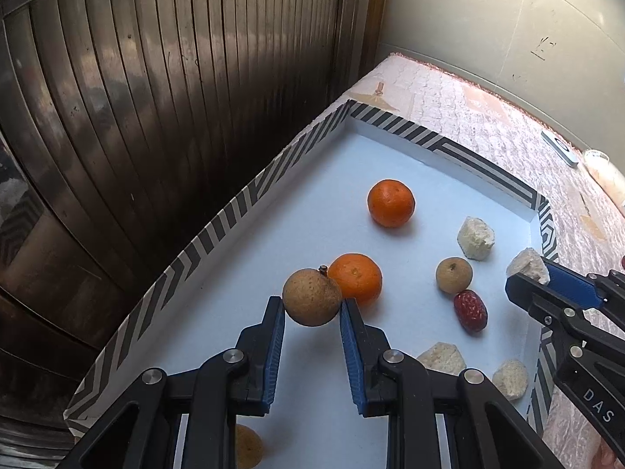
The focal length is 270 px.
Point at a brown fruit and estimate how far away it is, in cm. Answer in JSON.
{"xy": [310, 295], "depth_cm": 11.0}
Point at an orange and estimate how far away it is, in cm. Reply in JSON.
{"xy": [391, 200], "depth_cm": 17.0}
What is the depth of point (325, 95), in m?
0.578
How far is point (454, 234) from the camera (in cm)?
19.2
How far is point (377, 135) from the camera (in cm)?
24.4
